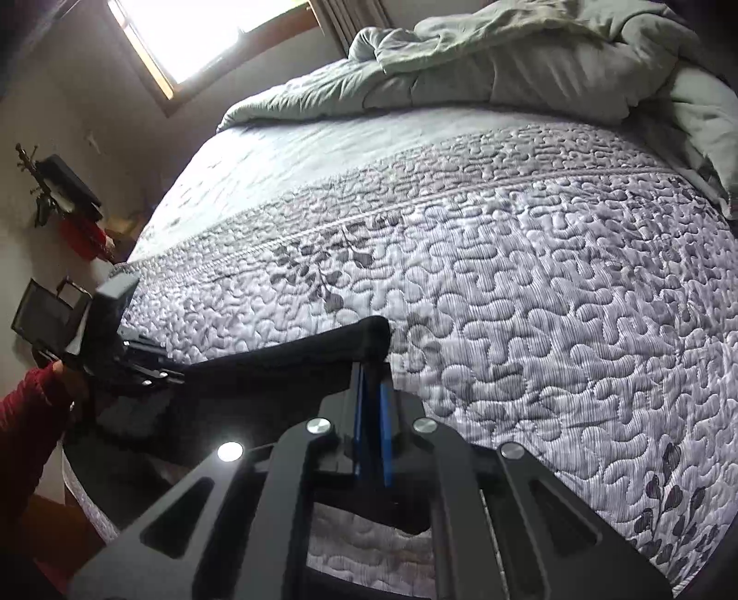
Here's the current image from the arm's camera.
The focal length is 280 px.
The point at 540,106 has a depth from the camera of 330mm.
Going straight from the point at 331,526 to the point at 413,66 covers 733mm.
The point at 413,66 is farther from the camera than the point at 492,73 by 96mm.
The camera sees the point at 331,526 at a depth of 163mm.
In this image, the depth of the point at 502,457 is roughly 66mm.
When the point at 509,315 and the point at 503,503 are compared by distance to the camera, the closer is the point at 503,503.
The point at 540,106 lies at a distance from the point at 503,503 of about 540mm.
